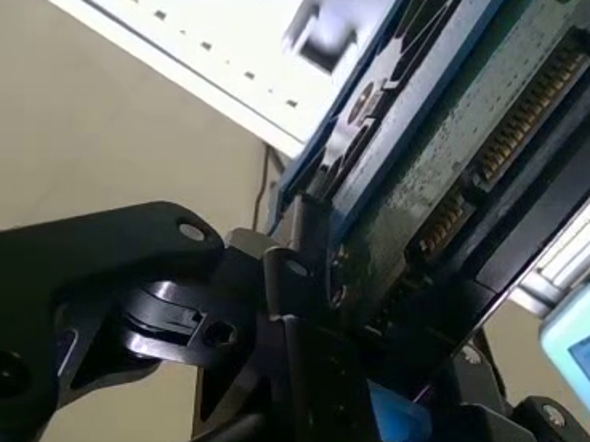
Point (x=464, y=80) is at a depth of 4.7in.
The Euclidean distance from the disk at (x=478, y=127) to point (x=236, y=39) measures 17.1in.
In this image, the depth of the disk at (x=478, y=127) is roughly 4.3in.
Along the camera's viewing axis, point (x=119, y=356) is 3.9in out.
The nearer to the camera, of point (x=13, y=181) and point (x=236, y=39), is point (x=236, y=39).
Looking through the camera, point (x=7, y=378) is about 2.7in away.
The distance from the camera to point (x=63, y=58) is 53.3in.
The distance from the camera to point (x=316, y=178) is 6.9in.
